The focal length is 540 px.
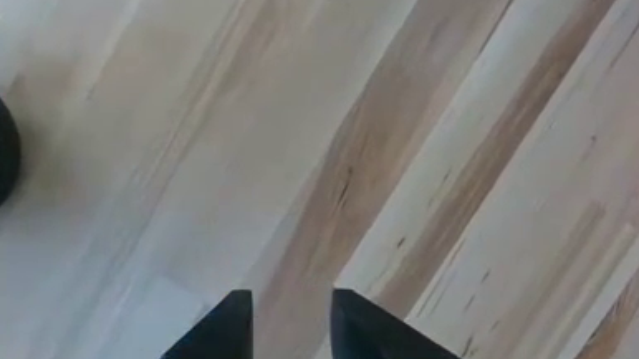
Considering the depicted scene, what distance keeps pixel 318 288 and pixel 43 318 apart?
0.549 ft

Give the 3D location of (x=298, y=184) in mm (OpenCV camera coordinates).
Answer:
(-13, 3, 306)

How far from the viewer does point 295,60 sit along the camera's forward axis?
30.8cm

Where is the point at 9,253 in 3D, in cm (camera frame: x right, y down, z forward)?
(-18.8, 4.5, 30.1)

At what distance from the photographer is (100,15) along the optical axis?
306 mm

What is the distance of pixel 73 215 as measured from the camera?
0.30 meters

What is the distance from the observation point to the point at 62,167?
0.30 metres

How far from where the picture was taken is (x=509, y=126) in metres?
0.31

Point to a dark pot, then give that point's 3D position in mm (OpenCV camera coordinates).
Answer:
(4, 157), at (-167, -12, 266)

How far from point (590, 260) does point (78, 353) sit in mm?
297

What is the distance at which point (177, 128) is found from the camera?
12.01 inches

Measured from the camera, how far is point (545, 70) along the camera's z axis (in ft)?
1.02

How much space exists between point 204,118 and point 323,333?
0.14 meters

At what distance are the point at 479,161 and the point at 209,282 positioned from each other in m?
0.17

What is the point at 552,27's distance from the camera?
31.1cm
